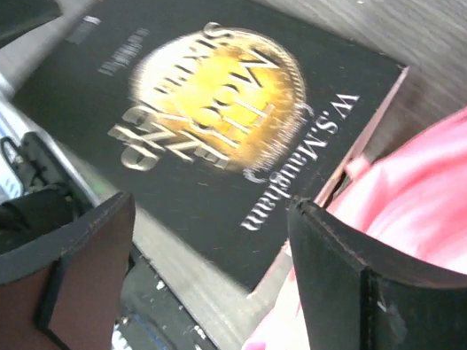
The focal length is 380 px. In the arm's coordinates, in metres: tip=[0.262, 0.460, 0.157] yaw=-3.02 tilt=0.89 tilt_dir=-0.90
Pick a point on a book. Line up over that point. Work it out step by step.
Book: pixel (211, 99)
Going straight down, the gripper lands at: (286, 169)
Error right in the picture ≈ -0.053 m
Error up in the picture ≈ 0.039 m
Picture right, in the arm's axes = (cos(yaw), sin(yaw)) = (cos(-3.02), sin(-3.02)) = (-0.993, -0.121)
Picture up, in the arm's axes = (-sin(yaw), cos(yaw)) = (0.121, -0.993)
Move = error right * picture right + error up * picture up = -0.053 * (-0.993, -0.121) + 0.039 * (0.121, -0.993) = (0.057, -0.032) m
New position = tip + move = (0.262, 0.460) + (0.057, -0.032) = (0.319, 0.428) m
Distance to move = sqrt(0.057^2 + (-0.032)^2) = 0.065 m
Lined up already (within 0.02 m)? 0.065 >= 0.02, so no
